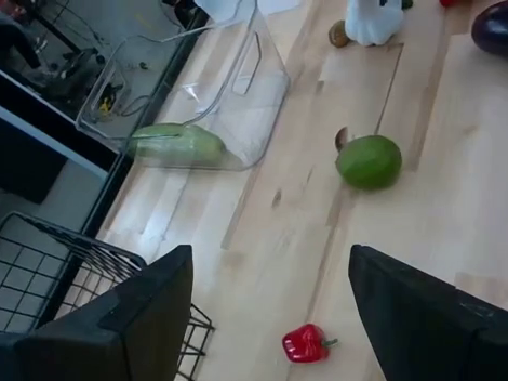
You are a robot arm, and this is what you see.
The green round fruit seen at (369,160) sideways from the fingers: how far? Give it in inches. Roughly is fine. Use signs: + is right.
+4
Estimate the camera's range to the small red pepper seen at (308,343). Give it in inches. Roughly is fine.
10
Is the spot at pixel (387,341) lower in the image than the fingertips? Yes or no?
Yes
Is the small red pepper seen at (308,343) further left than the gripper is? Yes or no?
No
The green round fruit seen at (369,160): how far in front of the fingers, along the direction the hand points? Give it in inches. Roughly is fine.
7
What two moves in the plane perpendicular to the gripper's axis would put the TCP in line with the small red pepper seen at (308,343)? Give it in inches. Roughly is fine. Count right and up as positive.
[+2, -5]
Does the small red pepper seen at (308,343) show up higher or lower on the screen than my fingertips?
Lower
